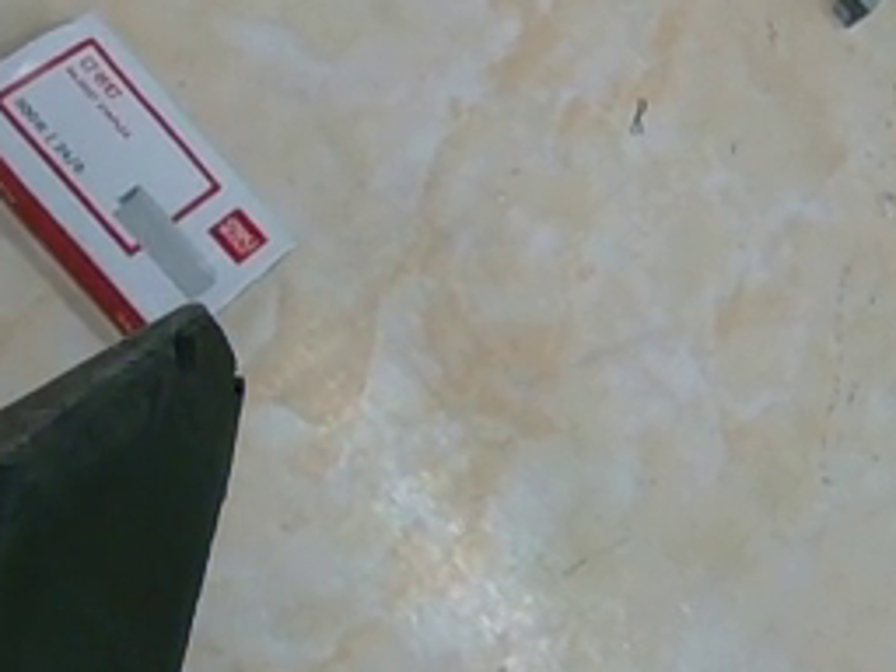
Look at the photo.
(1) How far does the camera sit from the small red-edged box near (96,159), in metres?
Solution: It's 0.28 m away.
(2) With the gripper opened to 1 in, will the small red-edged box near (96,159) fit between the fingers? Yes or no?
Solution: no
